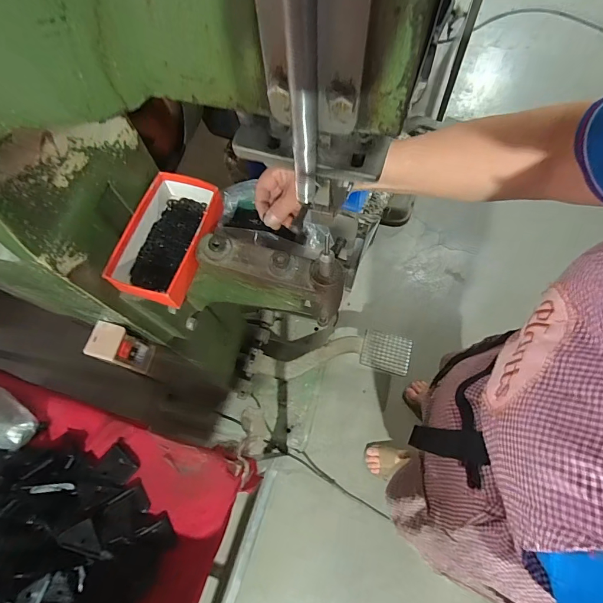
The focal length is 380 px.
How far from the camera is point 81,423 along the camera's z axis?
0.482 metres

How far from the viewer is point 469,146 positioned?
0.378m

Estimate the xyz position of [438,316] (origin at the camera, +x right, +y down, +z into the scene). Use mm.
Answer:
(497, 55, 1376)

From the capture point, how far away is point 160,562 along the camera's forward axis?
417mm

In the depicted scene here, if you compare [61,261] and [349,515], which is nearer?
[61,261]

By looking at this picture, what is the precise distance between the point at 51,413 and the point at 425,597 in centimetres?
116.8

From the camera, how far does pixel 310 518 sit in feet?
3.912

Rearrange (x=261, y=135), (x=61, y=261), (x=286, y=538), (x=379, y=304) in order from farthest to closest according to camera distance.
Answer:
(x=379, y=304), (x=286, y=538), (x=61, y=261), (x=261, y=135)

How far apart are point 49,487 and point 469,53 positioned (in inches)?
92.01

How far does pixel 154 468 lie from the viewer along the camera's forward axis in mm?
459

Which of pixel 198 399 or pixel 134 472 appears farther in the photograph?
pixel 198 399

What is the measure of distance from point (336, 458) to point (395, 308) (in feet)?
1.856

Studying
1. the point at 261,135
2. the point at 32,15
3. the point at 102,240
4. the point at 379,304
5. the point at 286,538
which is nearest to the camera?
the point at 32,15

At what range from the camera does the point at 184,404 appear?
4.107 feet

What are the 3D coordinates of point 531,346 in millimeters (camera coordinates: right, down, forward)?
(175, 34, 289)

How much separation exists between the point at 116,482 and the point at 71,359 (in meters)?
1.261

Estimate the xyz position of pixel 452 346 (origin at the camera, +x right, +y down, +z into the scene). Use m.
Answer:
(0.525, 0.157, 1.318)

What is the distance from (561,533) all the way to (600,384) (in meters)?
0.083

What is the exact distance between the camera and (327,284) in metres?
0.417

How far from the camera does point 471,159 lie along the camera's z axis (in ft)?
1.250

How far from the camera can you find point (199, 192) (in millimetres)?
507

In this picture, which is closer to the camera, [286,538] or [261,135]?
[261,135]

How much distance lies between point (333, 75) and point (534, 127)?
0.301 m
